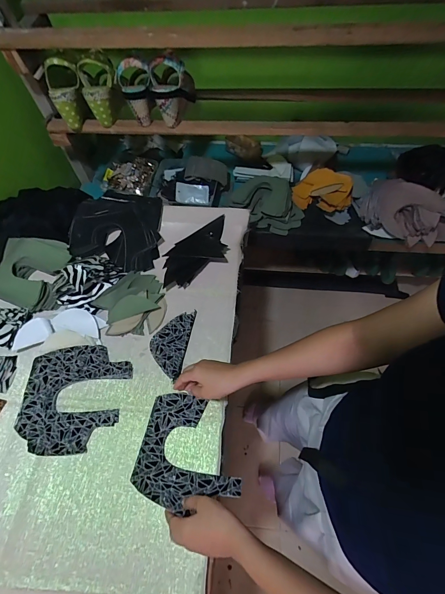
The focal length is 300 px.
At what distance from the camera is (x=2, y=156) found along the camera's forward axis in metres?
0.77

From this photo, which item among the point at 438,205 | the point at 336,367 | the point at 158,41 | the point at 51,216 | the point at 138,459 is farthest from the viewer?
the point at 438,205

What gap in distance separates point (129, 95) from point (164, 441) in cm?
76.6

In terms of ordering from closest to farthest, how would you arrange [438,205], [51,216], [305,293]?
[51,216] → [438,205] → [305,293]

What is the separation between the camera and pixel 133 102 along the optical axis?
73.3cm

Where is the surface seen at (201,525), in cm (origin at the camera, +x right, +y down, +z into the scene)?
(-2.9, 30.8, 40.9)

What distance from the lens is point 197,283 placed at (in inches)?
27.76

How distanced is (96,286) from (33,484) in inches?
14.84

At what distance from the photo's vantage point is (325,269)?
129.0cm

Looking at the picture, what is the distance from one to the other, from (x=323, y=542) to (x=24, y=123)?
1171mm

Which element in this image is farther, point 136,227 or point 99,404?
point 136,227

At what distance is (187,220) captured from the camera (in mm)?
777

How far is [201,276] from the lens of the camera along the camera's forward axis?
2.358 ft

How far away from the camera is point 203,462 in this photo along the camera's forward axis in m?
0.53

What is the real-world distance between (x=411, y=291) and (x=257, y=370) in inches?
54.36

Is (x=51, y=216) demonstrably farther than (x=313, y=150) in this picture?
No

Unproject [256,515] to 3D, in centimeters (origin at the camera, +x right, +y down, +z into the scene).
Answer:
(12.4, 78.2, 108.7)

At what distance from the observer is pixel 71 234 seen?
2.467ft

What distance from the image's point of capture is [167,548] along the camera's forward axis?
0.47 metres

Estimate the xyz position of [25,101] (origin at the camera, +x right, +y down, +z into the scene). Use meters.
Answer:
(-0.533, -0.529, 0.822)

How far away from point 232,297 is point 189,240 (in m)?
0.18

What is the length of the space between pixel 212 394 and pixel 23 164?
0.83 m

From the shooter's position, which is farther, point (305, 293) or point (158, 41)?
point (305, 293)
